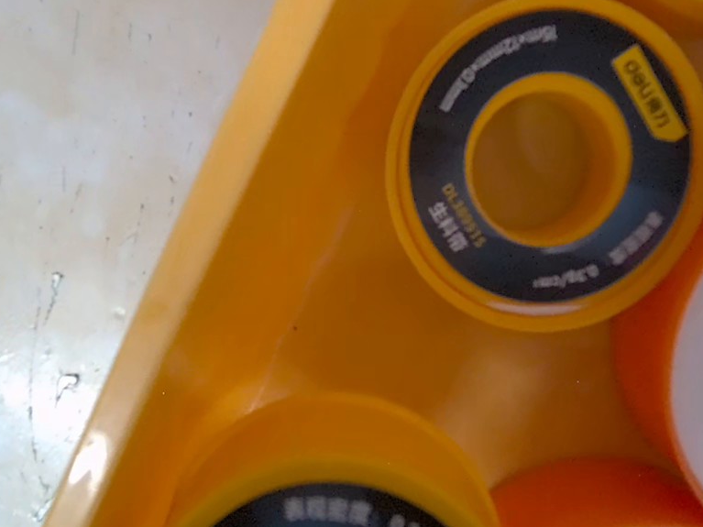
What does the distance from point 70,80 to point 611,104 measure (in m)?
0.112

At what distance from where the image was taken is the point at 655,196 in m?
0.112

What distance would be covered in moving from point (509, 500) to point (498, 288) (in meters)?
0.047

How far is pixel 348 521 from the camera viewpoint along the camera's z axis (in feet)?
0.253

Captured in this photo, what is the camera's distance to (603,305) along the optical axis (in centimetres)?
11.5

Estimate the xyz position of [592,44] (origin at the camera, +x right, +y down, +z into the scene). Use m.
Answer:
(0.042, -0.036, 0.110)

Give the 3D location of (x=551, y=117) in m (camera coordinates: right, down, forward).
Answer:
(0.040, -0.027, 0.125)

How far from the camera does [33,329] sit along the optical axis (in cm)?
14.4

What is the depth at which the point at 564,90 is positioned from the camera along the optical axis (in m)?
0.113

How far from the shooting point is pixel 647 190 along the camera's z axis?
112 millimetres

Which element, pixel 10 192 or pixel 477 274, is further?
pixel 10 192

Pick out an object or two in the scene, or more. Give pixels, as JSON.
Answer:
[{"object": "storage box", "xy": [257, 175]}]

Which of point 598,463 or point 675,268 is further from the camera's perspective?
point 598,463

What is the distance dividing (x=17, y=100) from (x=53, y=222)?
0.087ft

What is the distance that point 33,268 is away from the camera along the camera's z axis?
0.463ft

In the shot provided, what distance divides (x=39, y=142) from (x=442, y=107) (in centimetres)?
9.0

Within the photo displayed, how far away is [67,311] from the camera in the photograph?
0.143 meters
